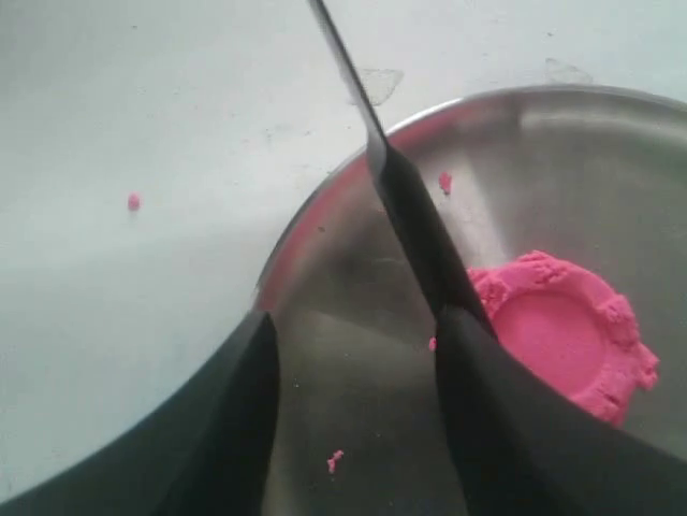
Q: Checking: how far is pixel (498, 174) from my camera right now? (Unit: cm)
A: It's about 24.1 centimeters away.
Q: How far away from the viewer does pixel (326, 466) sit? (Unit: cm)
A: I'd estimate 20.4 centimeters.
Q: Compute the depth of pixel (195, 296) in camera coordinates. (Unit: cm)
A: Pixel (195, 296) sits about 24.2 centimeters away.
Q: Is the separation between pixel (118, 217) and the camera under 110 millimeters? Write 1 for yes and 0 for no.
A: 0
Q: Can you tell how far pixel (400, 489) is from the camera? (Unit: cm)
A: 19.8 centimeters or so.
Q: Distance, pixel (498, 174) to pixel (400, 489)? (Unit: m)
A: About 0.138 meters, straight-line.
